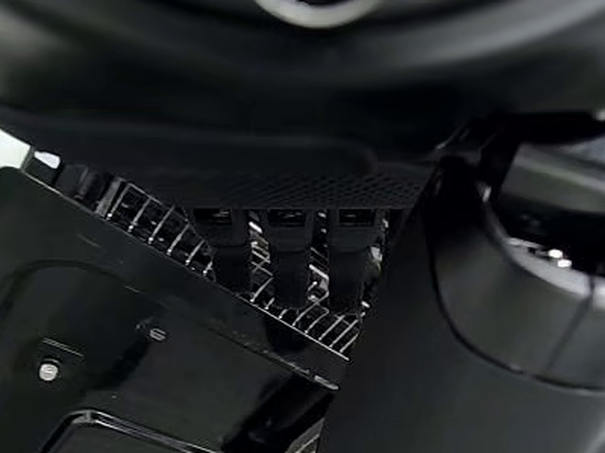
(1) Need depth of point x=378, y=293 from the camera. Measure in meters.
Solution: about 0.072 metres
(2) What's the camera depth reading for point x=229, y=91, in meters?
Solution: about 0.055 metres
(3) how far point x=378, y=293 from point x=261, y=144
Measure in meters.
Solution: about 0.029 metres
(4) Estimate, in the real 3D scene, the distance from point x=229, y=91 to point x=407, y=35. Measure in meters.
Solution: about 0.020 metres
(5) Tell me how far into the scene point x=414, y=282 sits, measured from the camera. Measure in meters.
Solution: about 0.064 metres
(6) What is the depth value of point x=261, y=144, in meters?
Solution: about 0.062 metres
